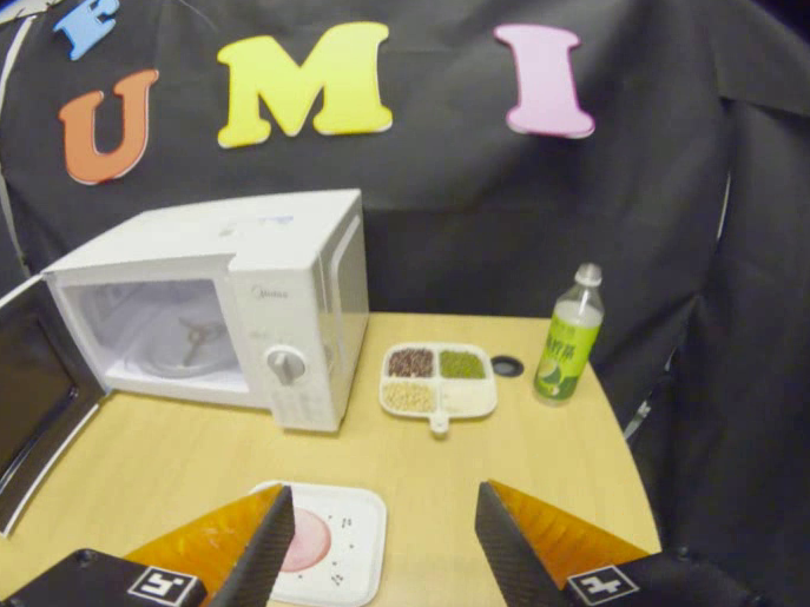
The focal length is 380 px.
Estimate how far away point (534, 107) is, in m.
0.45
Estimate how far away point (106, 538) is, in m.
0.30
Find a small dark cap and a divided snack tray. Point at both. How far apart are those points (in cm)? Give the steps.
Small dark cap: at (507, 365), depth ≈ 54.7 cm
Divided snack tray: at (436, 380), depth ≈ 52.0 cm
Gap in the image plane ≈ 11.7 cm
Depth gap = 54.7 − 52.0 = 2.7 cm
Distance = √(gap in the image plane² + depth gap²) = √(11.7² + 2.7²) = 12.0 cm
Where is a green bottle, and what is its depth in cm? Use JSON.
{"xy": [567, 338], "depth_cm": 39.2}
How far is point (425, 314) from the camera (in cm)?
71.7
